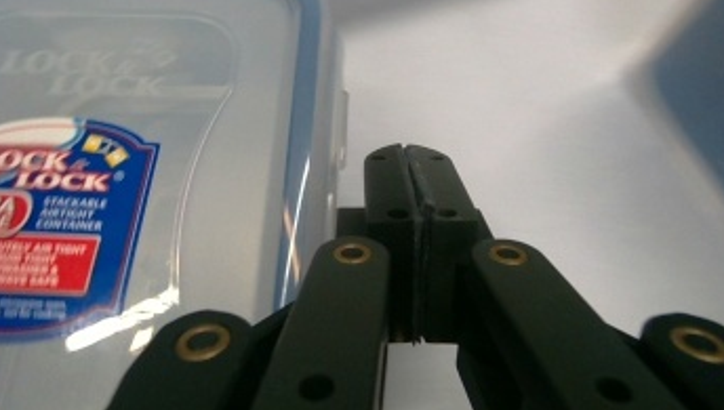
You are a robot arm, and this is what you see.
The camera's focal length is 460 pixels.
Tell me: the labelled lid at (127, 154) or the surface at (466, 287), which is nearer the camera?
surface at (466, 287)
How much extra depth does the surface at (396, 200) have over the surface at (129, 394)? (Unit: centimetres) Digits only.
4.0
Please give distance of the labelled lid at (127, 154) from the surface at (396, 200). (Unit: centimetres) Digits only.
8.0
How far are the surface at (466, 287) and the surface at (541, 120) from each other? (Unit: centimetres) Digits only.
8.7
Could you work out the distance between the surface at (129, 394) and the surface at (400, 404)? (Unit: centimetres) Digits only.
7.6
